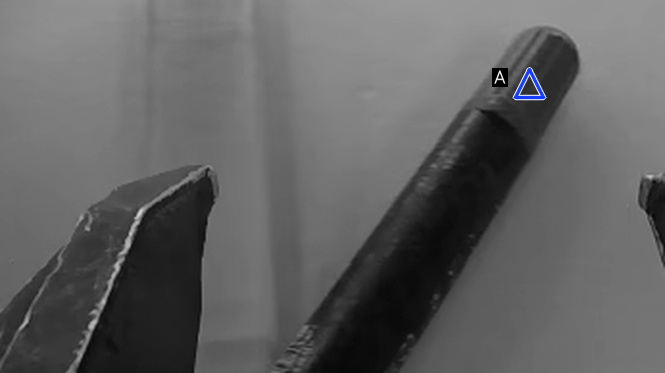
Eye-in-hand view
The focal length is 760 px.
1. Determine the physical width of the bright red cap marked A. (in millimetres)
15 millimetres, roughly.
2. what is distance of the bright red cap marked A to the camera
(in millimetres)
Close to 158 millimetres.
